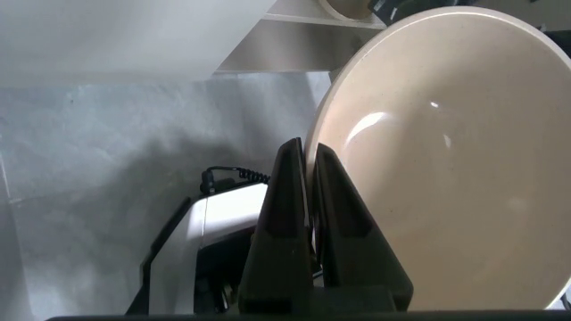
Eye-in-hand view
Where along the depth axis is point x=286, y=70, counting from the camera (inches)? 30.6 inches
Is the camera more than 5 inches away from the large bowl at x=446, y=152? Yes
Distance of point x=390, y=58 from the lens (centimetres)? 13.8 centimetres
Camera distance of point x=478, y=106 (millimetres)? 158 millimetres
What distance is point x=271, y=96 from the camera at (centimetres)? 88.2 centimetres
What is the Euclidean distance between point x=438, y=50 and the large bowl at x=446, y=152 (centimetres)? 6.1 centimetres
